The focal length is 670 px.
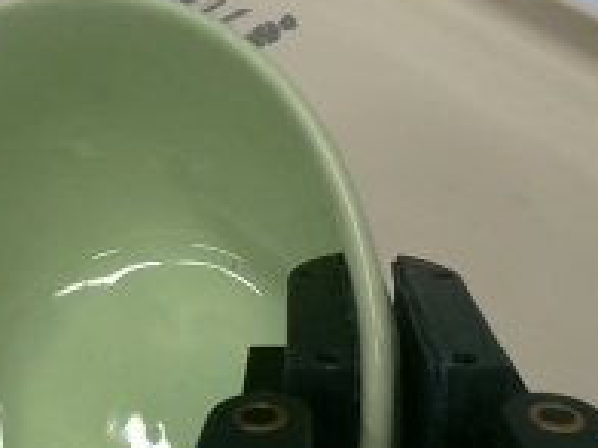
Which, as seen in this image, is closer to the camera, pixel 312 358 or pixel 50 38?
pixel 312 358

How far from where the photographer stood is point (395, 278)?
0.10m

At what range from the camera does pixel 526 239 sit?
15.7 cm

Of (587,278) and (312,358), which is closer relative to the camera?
(312,358)

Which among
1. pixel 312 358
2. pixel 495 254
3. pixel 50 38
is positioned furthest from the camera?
pixel 495 254

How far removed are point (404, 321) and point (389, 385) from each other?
11mm

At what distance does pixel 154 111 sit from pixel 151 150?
0.051 feet

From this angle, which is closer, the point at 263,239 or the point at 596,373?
the point at 596,373

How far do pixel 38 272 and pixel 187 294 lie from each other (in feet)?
0.13

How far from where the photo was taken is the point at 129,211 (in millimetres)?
171

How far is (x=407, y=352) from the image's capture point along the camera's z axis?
0.08 meters

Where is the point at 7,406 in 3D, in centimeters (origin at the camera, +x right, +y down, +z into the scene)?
(-7.4, 4.6, 16.6)

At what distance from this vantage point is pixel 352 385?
0.247ft

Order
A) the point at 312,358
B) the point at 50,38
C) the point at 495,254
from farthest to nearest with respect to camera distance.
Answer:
the point at 495,254, the point at 50,38, the point at 312,358

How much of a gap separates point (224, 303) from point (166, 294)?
0.052 ft

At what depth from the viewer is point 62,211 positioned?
0.561ft

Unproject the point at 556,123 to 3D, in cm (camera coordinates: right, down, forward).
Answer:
(6.5, -2.5, 16.8)

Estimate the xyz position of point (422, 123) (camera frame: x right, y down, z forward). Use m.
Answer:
(0.033, -0.026, 0.176)

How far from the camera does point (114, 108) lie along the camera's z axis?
152 mm

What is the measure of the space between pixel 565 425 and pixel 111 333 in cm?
12.7

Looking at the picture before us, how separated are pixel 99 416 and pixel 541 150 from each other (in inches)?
5.05

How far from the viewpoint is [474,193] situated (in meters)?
0.17

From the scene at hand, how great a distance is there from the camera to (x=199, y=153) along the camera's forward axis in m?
0.15
